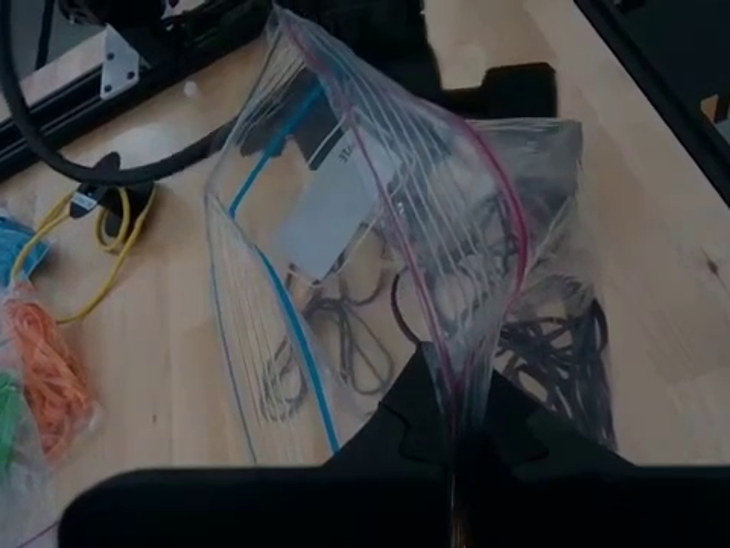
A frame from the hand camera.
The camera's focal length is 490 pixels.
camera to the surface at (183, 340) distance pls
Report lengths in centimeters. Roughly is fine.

38

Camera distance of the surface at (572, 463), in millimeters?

56

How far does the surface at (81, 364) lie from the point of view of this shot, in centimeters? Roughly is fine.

41

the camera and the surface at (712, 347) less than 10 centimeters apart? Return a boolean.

False

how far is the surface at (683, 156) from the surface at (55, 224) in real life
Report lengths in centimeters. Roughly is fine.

52

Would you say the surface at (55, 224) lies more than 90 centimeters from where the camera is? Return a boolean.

False

